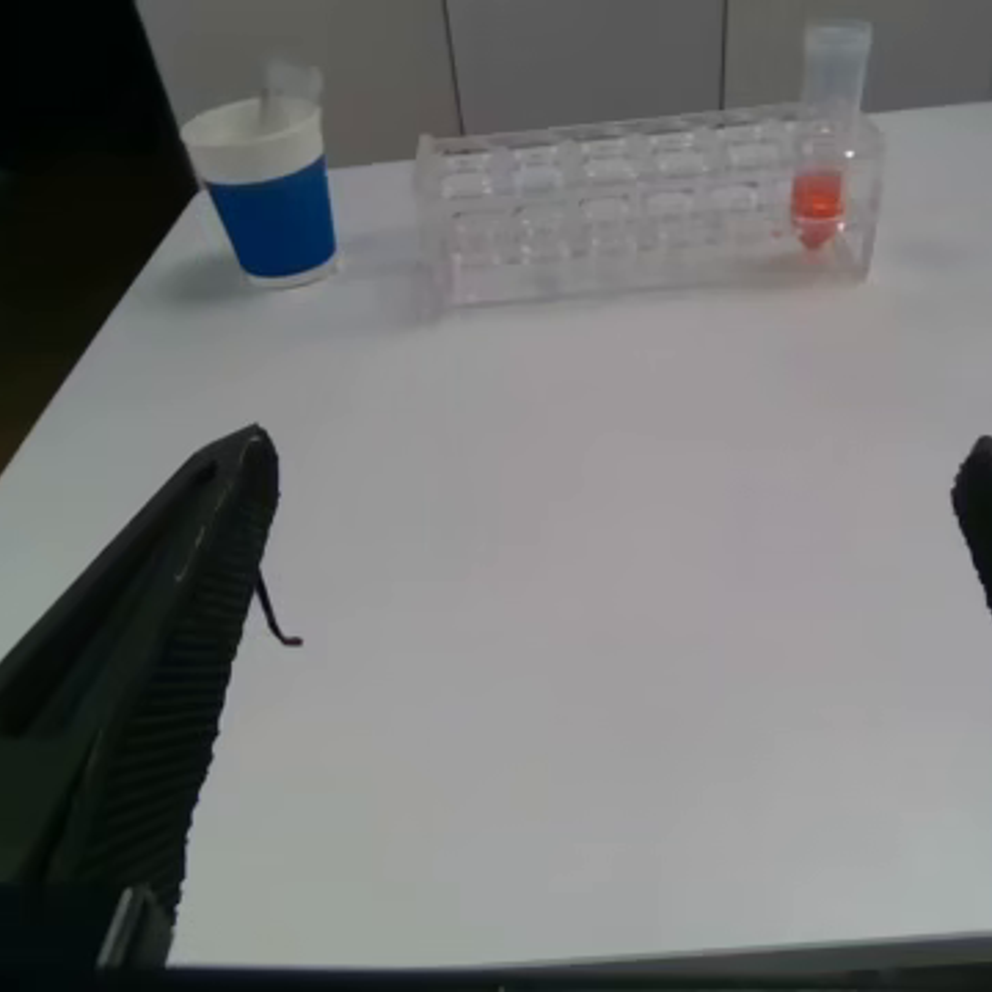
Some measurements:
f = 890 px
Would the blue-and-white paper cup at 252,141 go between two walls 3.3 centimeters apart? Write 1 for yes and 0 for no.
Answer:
0
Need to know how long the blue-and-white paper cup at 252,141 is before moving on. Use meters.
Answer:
The longest side of the blue-and-white paper cup at 252,141 is approximately 0.107 meters.
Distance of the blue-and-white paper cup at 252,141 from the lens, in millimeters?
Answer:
The camera sees the blue-and-white paper cup at 252,141 at a depth of 472 millimeters.
